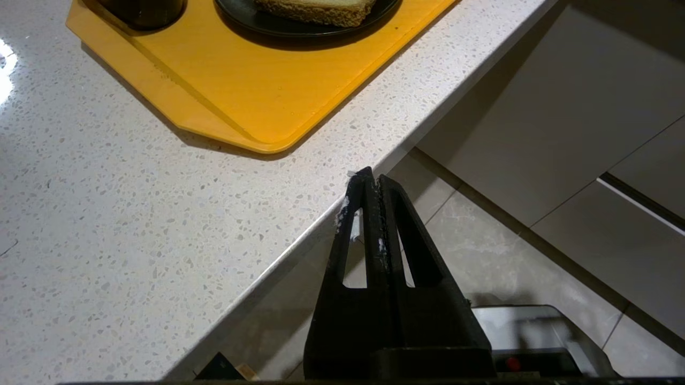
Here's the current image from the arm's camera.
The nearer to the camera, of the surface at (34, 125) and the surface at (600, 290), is the surface at (34, 125).
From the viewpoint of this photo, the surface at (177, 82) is 30 centimeters away.
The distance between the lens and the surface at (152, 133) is 29 centimeters.
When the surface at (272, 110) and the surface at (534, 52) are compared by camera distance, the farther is the surface at (534, 52).
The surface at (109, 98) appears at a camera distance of 31 centimeters.
